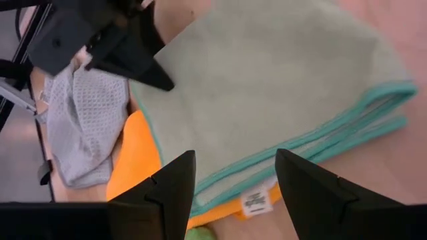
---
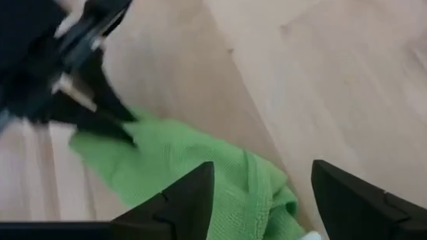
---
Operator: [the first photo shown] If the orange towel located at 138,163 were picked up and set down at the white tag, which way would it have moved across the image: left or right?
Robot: right
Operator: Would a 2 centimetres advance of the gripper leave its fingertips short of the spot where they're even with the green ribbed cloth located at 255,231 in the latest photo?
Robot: Yep
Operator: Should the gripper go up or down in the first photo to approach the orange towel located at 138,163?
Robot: down
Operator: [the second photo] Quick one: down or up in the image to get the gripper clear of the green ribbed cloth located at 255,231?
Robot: up
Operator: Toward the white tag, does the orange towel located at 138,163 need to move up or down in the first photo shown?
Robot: down
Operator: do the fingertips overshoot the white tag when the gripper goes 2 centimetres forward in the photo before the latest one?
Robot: Nope
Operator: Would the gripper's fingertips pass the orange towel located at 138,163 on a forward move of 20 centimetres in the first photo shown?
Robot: Yep
